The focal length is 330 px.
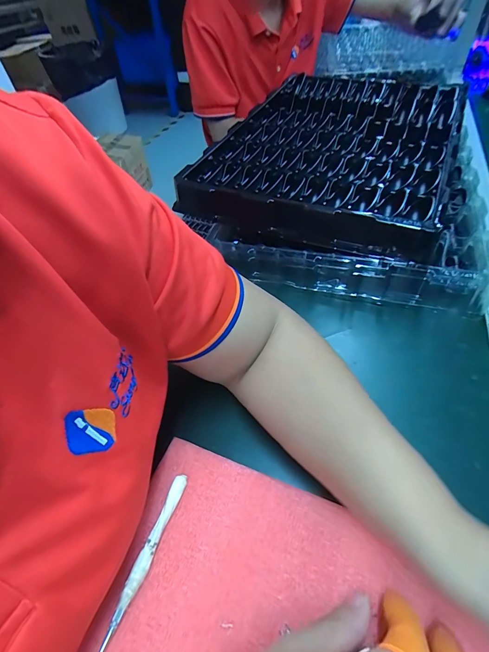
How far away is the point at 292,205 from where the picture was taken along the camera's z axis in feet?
1.249

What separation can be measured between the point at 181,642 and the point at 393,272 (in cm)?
36.4

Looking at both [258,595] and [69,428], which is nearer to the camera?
[69,428]

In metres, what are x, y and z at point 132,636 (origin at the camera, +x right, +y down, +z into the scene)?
(-0.072, 0.201, 0.211)

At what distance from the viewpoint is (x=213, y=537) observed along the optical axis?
0.798 feet

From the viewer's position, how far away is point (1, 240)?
0.140m

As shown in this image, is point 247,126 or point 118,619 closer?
point 118,619

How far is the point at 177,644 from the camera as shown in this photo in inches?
8.14

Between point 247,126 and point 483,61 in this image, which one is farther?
point 483,61

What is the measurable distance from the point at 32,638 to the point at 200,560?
0.111m

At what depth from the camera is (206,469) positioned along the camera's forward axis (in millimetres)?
275

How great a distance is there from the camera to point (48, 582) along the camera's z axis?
156 mm

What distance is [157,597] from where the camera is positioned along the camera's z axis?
224 mm

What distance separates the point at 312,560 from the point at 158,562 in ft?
0.360

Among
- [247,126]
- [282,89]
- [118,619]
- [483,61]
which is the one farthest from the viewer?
[483,61]

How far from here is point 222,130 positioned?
2.688ft

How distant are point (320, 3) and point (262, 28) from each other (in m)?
0.174

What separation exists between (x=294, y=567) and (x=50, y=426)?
189 mm

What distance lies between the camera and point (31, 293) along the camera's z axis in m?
0.151

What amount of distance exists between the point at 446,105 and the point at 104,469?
722 mm

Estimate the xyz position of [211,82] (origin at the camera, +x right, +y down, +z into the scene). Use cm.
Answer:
(-7.8, -57.4, 76.9)

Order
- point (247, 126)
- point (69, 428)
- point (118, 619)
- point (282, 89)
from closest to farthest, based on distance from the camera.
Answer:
point (69, 428)
point (118, 619)
point (247, 126)
point (282, 89)

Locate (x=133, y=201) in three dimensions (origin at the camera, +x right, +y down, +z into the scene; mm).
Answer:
(-62, -70, 184)
